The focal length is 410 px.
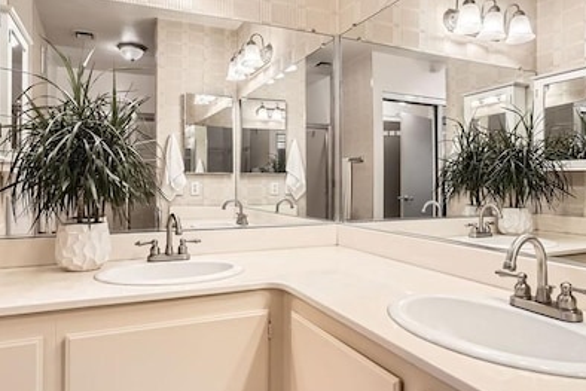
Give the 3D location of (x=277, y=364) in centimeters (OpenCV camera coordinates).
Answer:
(-5, 56, 141)

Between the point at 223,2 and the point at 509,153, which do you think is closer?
the point at 509,153

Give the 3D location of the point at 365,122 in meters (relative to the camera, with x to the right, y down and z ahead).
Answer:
(0.36, -0.37, 2.06)

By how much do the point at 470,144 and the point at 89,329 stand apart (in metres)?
1.38

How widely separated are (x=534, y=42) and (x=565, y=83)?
0.18 meters

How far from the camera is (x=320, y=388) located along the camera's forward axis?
1187 mm

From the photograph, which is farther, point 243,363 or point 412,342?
point 243,363

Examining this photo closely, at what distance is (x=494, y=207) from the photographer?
140 centimetres

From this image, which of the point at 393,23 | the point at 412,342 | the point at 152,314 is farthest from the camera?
the point at 393,23

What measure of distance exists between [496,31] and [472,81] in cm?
18

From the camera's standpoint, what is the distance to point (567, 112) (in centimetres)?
115

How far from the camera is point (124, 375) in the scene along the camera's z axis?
1.21 meters

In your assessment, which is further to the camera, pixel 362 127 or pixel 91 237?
pixel 362 127

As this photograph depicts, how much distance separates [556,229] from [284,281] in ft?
2.69

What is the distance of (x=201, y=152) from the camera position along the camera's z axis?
1.93 m

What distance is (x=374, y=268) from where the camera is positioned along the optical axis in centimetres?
161

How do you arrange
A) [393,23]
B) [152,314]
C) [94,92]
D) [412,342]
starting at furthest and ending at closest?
[393,23] → [94,92] → [152,314] → [412,342]

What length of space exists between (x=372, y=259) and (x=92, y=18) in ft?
5.20

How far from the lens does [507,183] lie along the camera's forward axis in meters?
1.35

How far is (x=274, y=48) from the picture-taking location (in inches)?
83.5

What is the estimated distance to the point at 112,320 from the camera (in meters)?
1.21

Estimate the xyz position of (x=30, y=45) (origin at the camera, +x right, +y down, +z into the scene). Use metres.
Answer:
(-1.05, -0.60, 1.60)

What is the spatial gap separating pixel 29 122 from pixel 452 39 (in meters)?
1.61
